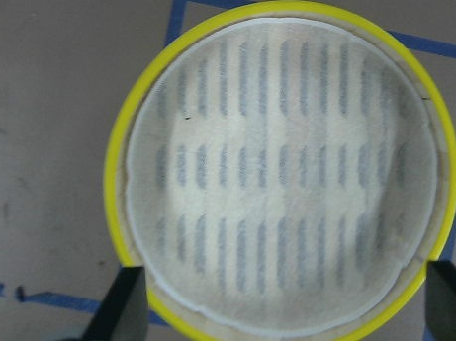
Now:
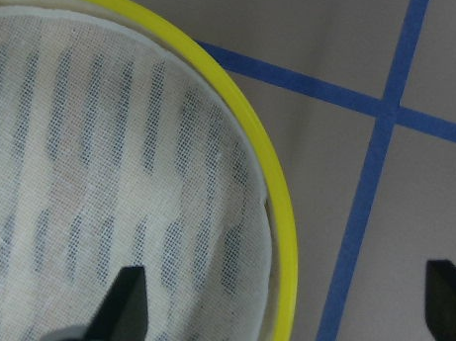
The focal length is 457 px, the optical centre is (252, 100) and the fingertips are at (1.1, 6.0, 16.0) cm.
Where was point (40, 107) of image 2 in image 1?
[273, 81]
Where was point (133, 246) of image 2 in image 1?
[341, 162]
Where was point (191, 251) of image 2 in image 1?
[377, 161]
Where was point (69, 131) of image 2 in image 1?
[293, 95]
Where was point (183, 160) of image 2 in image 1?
[366, 106]
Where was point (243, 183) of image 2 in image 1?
[407, 116]
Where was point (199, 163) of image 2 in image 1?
[377, 106]
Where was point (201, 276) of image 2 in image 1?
[384, 176]
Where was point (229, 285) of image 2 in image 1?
[403, 180]
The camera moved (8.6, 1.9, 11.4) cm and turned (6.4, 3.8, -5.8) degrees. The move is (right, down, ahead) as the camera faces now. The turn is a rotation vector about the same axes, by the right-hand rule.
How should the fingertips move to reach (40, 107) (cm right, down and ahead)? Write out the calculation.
Match in image 1: (273, 81)
Lens distortion: small
Corrected for the turn = (273, 81) rotated by (-6.4, -3.8, 5.8) degrees = (242, 133)
Parallax in x = 242 - 40 = 202 px
Pixels from centre = 242 - 252 = -10 px
Depth = (focal length * move right - pixels from centre * move ahead) / parallax = (457 * 8.6 - (-10) * 11.4) / 202 = (3930.2 - (-114)) / 202 = 4044.2 / 202 = 20.0 cm
Right of the camera = (x - centre x) * depth / focal length = (40 - 252) * 20.0 / 457 = -9.3 cm
Down from the camera = (y - centre y) * depth / focal length = (107 - 100) * 20.0 / 457 = 0.3 cm
From the fingertips = (right, down, depth) - fingertips = (-9.3, 0.3, 20.0) - (1.1, 6.0, 16.0) = (-10.4, -5.7, 4.0) cm
Between the fingers? no
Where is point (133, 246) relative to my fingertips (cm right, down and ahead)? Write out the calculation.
Match in image 1: (341, 162)
Lens distortion: small
Corrected for the turn = (341, 162) rotated by (-6.4, -3.8, 5.8) degrees = (302, 221)
Parallax in x = 302 - 133 = 169 px
Pixels from centre = 302 - 252 = 50 px
Depth = (focal length * move right - pixels from centre * move ahead) / parallax = (457 * 8.6 - 50 * 11.4) / 169 = (3930.2 - 570) / 169 = 3360.2 / 169 = 19.9 cm
Right of the camera = (x - centre x) * depth / focal length = (133 - 252) * 19.9 / 457 = -5.2 cm
Down from the camera = (y - centre y) * depth / focal length = (246 - 100) * 19.9 / 457 = 6.4 cm
From the fingertips = (right, down, depth) - fingertips = (-5.2, 6.4, 19.9) - (1.1, 6.0, 16.0) = (-6.3, 0.4, 3.9) cm
Between the fingers? no
